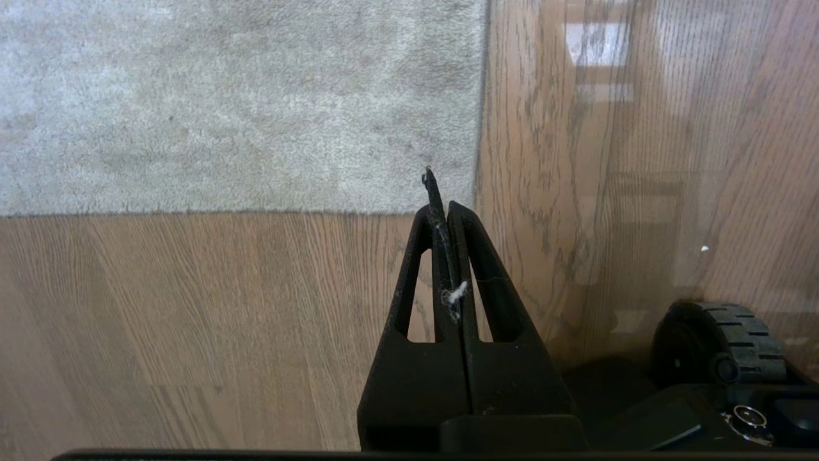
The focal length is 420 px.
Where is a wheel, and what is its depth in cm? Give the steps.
Location: (715, 346)
Opposite edges: (652, 345), (775, 339)
Size in the image = sqrt((775 - 652)^2 + (345 - 339)^2) = 123 px
Real size: about 13.6 cm
Distance from the camera = focal length * real size / size in the image = 420 * 13.6 / 123 = 46.4 cm
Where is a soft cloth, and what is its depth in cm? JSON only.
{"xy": [189, 104], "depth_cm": 44.6}
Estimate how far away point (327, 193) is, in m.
0.473
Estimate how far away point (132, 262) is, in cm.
54.1
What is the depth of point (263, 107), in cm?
44.2
